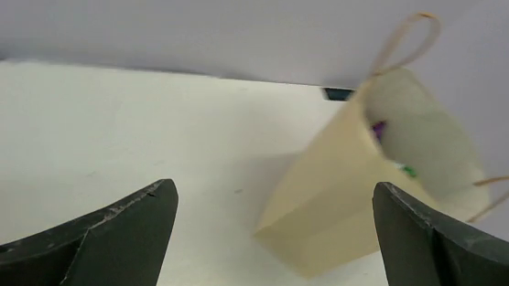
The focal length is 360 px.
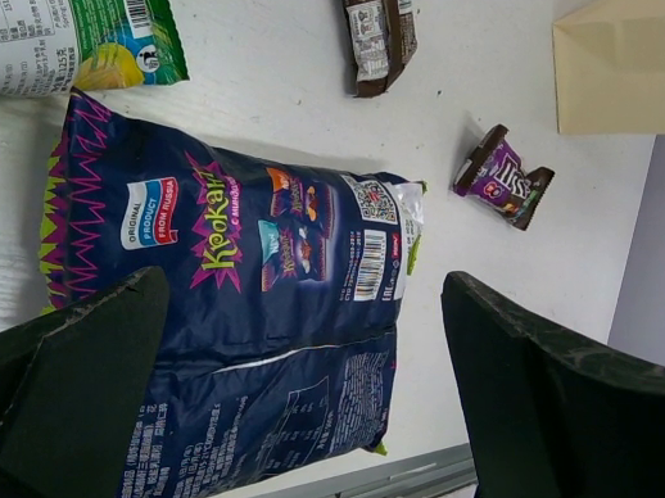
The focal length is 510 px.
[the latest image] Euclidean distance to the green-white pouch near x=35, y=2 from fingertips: 12.3 cm
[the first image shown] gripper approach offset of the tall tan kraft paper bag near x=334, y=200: 15.0 cm
